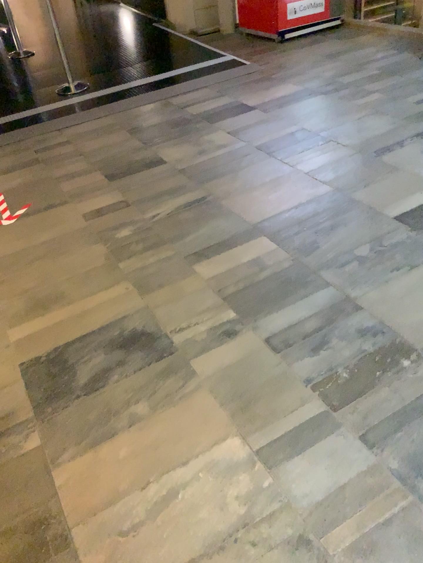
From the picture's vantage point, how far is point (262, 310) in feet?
6.80

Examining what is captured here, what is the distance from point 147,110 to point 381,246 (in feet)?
9.55

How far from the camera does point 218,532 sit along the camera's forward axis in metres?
1.35

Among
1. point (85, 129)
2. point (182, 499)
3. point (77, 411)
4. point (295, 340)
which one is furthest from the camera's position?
point (85, 129)

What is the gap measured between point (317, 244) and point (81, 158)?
7.04 feet

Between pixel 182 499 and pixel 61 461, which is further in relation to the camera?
pixel 61 461

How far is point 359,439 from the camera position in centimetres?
152

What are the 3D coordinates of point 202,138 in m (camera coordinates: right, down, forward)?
(-0.06, -1.08, 3.71)

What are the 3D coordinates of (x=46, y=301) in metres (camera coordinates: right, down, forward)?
(-0.81, 0.13, 2.31)

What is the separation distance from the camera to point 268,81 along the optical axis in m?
4.68

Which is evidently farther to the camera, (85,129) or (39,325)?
(85,129)

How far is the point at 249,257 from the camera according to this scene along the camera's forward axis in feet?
7.85

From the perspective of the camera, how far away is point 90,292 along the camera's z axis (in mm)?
2316

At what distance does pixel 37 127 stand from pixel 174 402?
3547 mm

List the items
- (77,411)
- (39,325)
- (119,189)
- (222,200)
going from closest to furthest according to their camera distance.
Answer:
1. (77,411)
2. (39,325)
3. (222,200)
4. (119,189)

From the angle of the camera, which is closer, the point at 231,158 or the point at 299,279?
the point at 299,279

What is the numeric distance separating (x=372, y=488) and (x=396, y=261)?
115 cm

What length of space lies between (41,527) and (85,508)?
137 mm

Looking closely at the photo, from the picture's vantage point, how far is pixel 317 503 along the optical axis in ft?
4.51

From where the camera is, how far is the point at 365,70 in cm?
458

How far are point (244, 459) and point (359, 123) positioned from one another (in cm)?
290

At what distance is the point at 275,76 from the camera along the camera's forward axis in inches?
187

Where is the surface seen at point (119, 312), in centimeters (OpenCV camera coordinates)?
(-42, 17, 217)
